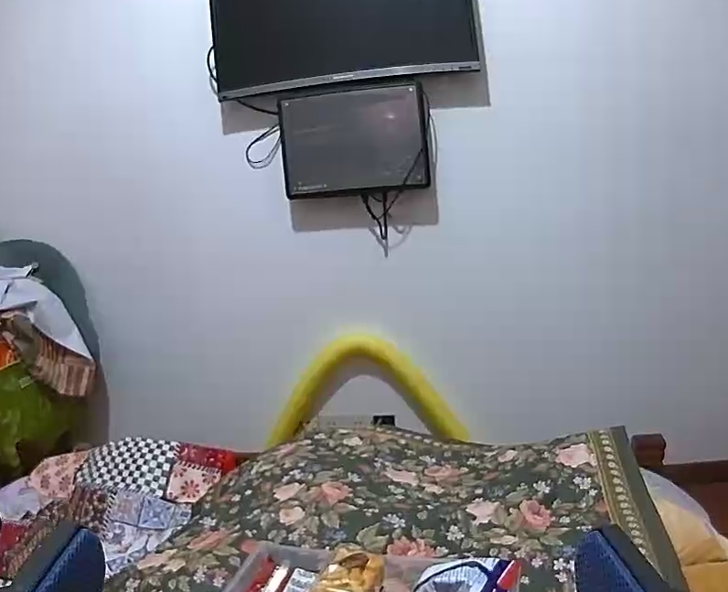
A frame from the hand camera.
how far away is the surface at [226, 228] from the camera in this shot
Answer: roughly 1.652 m
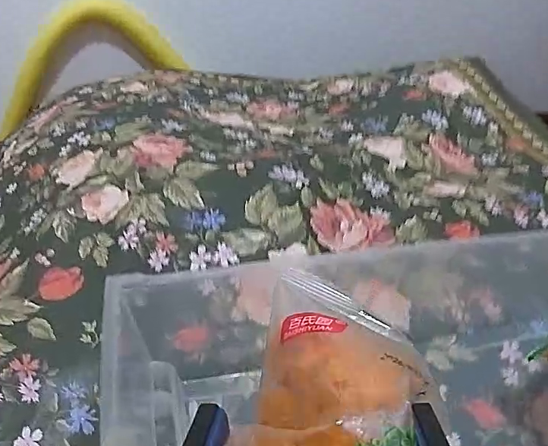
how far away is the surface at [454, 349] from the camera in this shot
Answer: roughly 0.236 m
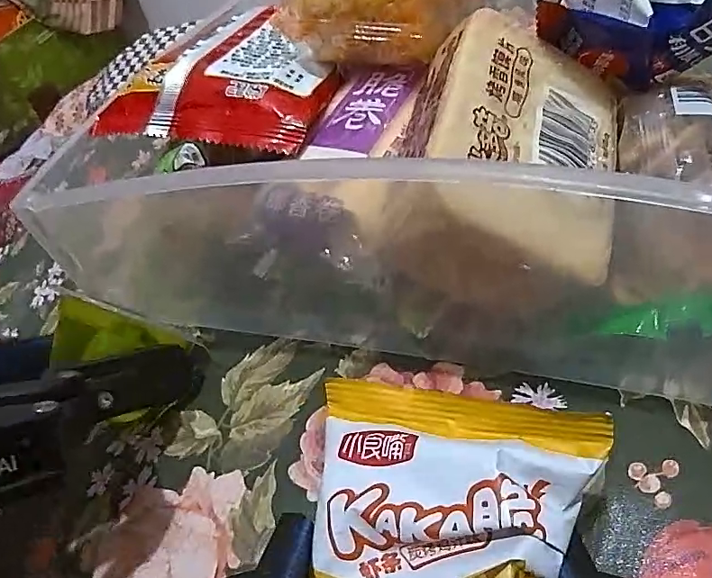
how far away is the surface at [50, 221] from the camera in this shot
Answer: roughly 0.168 m
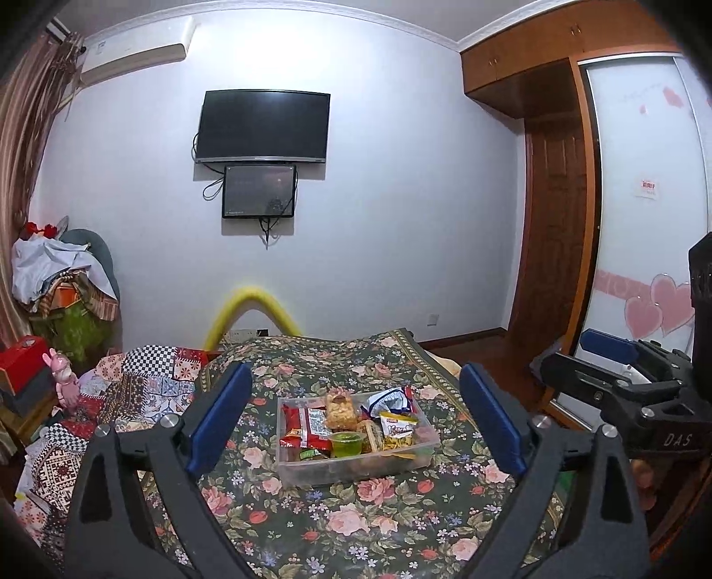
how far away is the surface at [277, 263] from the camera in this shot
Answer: roughly 1.520 m
